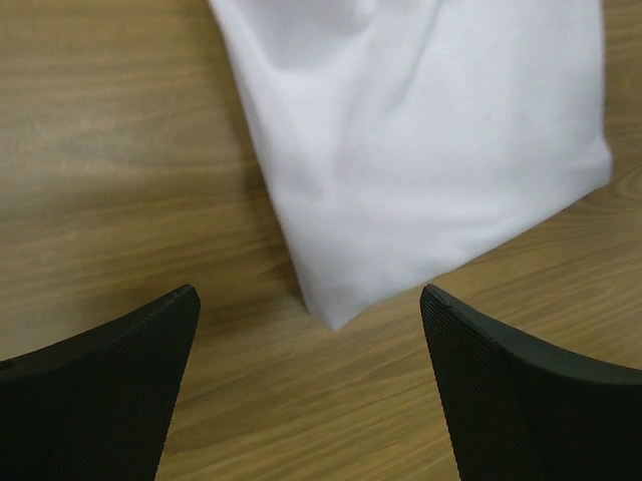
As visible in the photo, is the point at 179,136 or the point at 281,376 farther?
the point at 281,376

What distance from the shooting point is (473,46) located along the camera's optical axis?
188 millimetres

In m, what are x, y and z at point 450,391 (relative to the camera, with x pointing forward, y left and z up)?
(0.116, -0.038, -0.043)

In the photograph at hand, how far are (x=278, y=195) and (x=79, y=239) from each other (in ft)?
0.266

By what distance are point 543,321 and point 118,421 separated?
10.53 inches

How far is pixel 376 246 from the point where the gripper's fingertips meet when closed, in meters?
0.051

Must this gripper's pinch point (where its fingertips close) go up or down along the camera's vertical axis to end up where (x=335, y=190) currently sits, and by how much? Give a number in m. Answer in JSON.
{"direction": "up", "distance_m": 0.043}

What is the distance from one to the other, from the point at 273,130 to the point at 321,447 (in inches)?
6.59

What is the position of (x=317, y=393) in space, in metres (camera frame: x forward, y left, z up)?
(0.208, 0.003, -0.078)

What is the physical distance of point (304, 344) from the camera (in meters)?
0.200

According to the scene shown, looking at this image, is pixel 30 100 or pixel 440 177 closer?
pixel 30 100

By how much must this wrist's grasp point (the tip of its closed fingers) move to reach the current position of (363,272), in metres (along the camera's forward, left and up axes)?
(0.035, -0.025, 0.006)

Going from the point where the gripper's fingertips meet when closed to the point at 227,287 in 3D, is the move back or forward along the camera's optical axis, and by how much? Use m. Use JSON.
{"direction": "forward", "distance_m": 0.031}

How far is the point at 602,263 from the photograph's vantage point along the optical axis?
0.286 meters

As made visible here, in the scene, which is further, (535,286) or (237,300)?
(535,286)

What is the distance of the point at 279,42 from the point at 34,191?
0.112 m

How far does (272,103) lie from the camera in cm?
16.1

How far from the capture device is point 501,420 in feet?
0.272

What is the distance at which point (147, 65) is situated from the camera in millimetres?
155

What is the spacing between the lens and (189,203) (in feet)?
0.554

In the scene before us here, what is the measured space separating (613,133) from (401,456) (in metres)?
0.260

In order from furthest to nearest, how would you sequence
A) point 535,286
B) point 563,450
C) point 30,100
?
point 535,286 → point 30,100 → point 563,450

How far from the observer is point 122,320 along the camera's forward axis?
108 mm

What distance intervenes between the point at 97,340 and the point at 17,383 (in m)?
0.030

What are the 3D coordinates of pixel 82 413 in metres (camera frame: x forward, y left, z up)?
(0.079, 0.049, -0.034)

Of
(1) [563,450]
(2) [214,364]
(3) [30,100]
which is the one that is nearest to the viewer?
(1) [563,450]

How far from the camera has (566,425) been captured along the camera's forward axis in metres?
0.060
